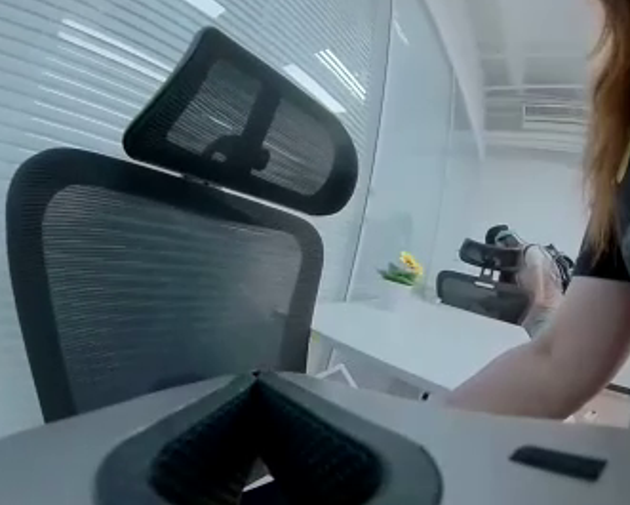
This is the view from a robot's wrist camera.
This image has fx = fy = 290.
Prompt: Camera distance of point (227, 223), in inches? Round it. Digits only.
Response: 17

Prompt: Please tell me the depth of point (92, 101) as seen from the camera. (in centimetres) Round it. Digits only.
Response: 29

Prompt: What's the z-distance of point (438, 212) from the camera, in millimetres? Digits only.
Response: 1780

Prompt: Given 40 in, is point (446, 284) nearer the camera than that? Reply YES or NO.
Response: NO

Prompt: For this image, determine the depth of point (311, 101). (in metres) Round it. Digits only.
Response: 0.40

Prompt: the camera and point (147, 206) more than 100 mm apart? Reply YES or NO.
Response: YES

